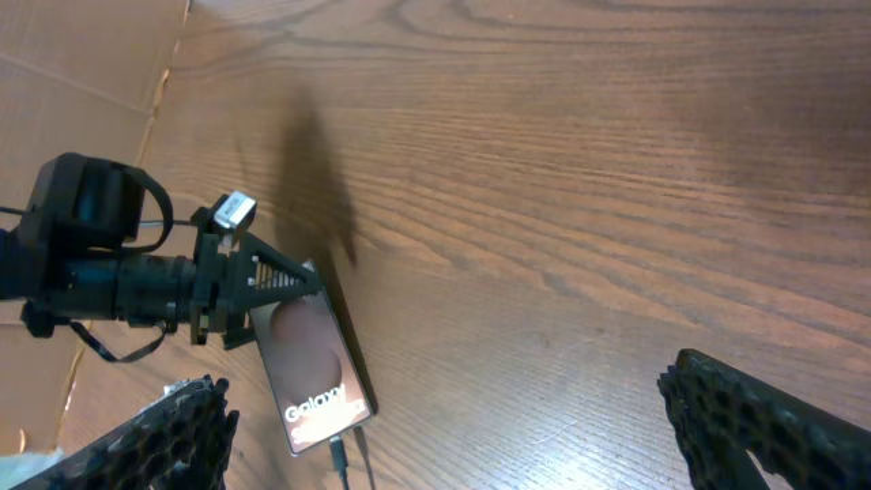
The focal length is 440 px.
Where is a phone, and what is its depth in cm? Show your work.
Location: (313, 361)
Edges: (270, 383), (352, 357)
Size in the image = √((352 − 270)² + (383 − 357)²) = 86 px
Real size ≈ 7.4 cm
Depth = focal length × real size / size in the image = 440 × 7.4 / 86 = 37.9 cm
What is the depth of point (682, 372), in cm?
8.9
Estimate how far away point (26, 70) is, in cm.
63.5
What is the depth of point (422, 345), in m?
0.367
